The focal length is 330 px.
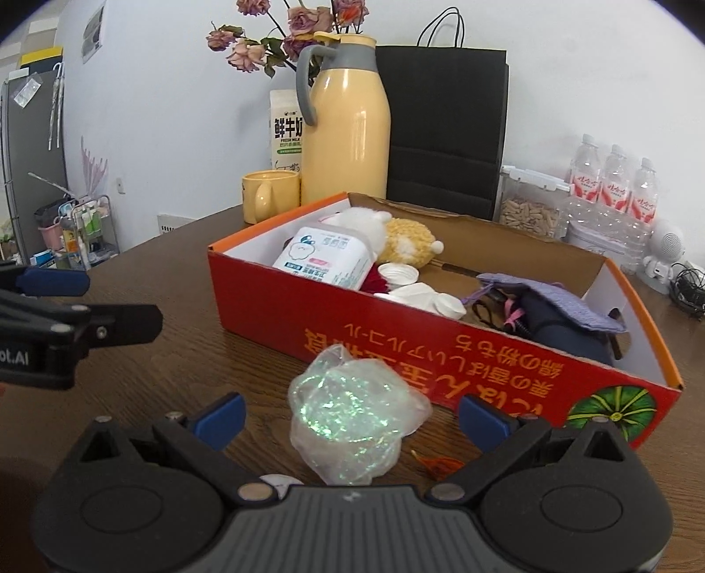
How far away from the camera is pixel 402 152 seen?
520 mm

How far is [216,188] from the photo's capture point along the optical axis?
920 millimetres

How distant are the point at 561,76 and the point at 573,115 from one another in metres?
0.08

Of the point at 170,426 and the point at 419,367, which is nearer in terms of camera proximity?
the point at 170,426

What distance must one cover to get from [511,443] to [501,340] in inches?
3.35

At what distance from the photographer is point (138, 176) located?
1111mm

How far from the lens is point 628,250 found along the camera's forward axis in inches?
16.93

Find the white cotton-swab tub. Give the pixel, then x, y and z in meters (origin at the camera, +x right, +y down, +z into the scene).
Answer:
(328,258), at (-0.017, -0.042, 0.228)

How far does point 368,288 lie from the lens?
28.1 cm

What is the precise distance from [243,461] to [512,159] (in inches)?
25.10

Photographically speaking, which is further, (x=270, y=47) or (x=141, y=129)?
(x=141, y=129)

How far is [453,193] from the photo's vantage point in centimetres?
50.5

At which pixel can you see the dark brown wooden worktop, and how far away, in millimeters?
[176, 353], 230 millimeters

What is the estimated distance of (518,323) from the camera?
0.833 feet

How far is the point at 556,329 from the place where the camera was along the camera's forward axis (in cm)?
19.8

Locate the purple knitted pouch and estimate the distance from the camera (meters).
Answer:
[572, 304], 0.208 meters

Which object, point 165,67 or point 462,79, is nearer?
point 462,79

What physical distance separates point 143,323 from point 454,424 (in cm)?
17.9

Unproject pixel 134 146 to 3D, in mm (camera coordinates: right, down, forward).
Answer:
(-945, -743, 1040)

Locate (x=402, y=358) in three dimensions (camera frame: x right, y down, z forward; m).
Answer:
(0.028, 0.022, 0.183)
